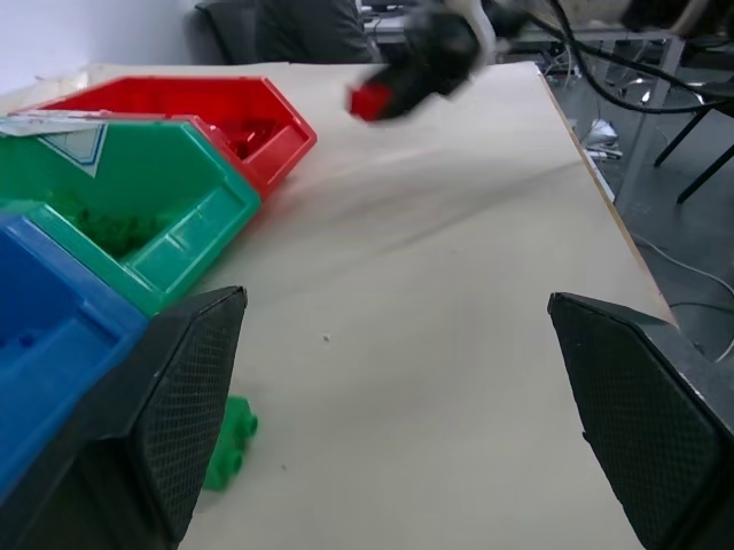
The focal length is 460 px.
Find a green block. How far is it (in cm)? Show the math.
Location: (237, 429)
Edge pixels: (220, 490), (246, 399)
Span in the image = sqrt((246 - 220)**2 + (490 - 399)**2) = 95 px
Physical span ~ 3.2 cm
Distance from the camera = focal length * physical span / span in the image = 460 * 3.2 / 95 = 15.5 cm
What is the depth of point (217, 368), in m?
0.083
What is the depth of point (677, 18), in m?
0.286
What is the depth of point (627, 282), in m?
0.250
